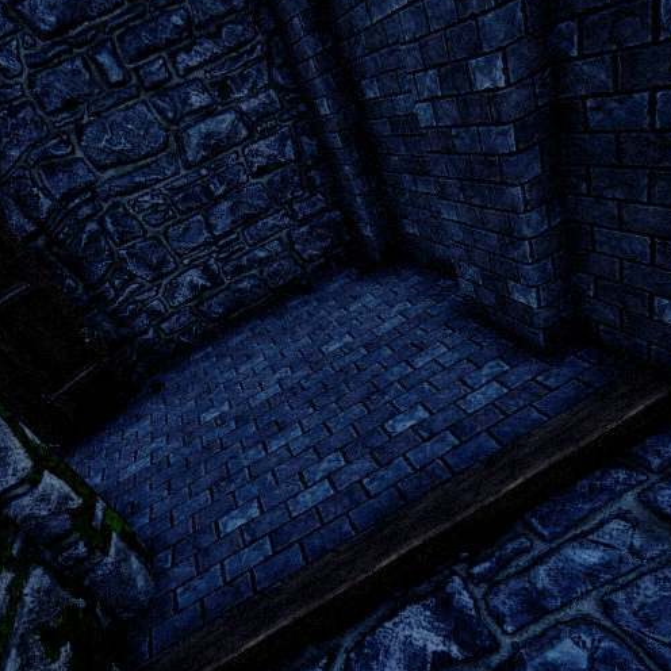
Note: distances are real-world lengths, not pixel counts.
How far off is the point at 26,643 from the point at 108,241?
4250 millimetres

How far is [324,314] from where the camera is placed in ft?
17.6

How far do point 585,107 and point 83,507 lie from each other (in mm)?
3801

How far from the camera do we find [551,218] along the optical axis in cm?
298

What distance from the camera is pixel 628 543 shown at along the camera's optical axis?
254cm

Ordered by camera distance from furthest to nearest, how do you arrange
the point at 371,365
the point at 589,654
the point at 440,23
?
the point at 371,365 → the point at 440,23 → the point at 589,654

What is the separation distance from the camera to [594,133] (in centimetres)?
254

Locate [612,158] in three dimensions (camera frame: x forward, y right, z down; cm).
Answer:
(253, 149, -96)

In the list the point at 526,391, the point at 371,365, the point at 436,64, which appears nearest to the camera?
the point at 436,64

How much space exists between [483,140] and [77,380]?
190 inches

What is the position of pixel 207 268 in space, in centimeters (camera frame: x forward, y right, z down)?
(563, -171, -88)

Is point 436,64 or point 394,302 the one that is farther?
point 394,302

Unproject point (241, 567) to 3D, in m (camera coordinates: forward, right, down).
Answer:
(2.86, -0.65, 1.59)

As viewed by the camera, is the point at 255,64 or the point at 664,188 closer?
the point at 664,188

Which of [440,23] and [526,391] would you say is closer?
[440,23]

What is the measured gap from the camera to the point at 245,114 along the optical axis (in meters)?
5.12

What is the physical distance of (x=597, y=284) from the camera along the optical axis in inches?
121

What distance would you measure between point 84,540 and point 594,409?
334 centimetres

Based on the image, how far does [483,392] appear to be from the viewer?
3.41m

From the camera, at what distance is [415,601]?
2.63 meters

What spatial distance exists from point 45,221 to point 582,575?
581 cm

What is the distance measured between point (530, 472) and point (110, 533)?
2.75 meters

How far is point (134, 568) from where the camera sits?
9.34 ft
